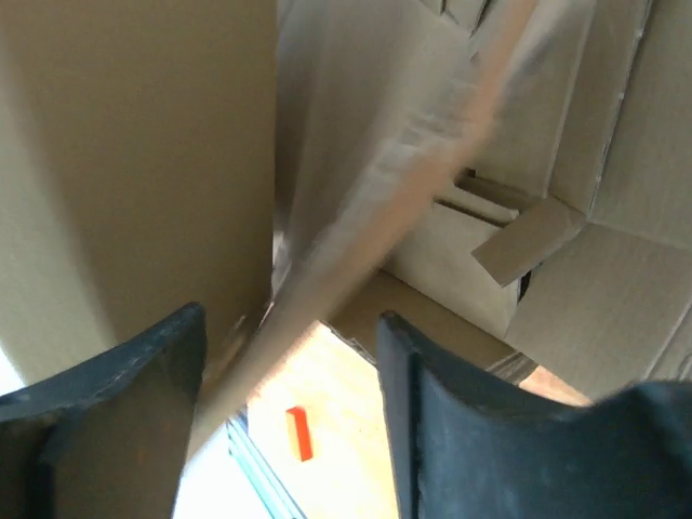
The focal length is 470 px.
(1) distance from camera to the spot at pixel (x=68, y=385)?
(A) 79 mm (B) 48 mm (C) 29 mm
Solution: A
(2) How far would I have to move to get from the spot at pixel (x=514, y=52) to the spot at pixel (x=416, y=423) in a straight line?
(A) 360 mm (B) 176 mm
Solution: B
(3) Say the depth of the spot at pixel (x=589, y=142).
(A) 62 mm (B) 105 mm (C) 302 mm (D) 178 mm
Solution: D
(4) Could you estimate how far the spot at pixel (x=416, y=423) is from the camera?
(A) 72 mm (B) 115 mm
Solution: A
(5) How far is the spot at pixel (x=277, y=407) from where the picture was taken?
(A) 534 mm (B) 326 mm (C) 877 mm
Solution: A
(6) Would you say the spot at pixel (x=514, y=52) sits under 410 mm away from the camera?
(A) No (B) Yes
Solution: B
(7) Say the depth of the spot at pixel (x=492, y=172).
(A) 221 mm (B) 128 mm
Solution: A
